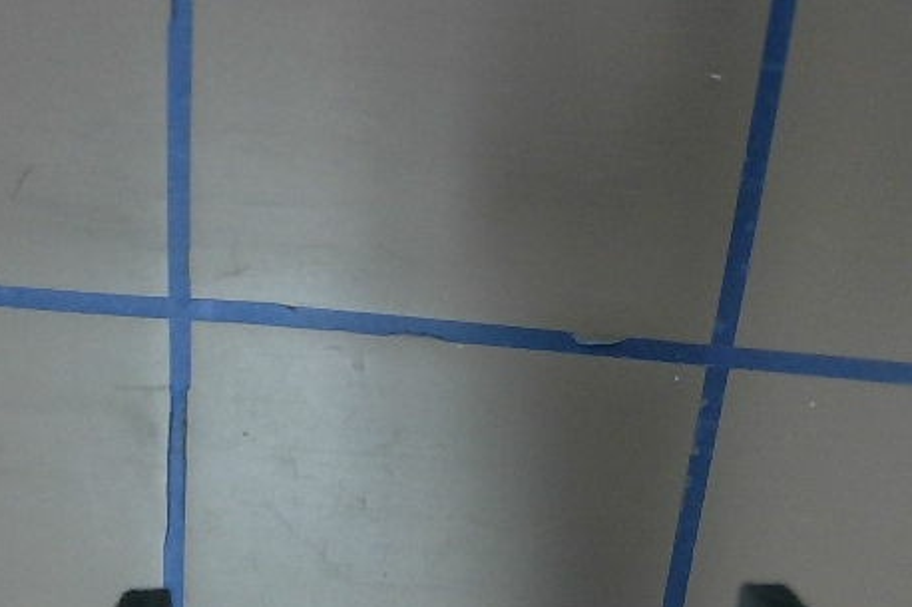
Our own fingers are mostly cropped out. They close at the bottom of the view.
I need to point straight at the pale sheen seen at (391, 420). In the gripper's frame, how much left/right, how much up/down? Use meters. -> It's 0.016m left and 0.040m down in the gripper's frame.
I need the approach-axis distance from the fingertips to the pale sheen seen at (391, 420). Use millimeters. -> Close to 278mm.
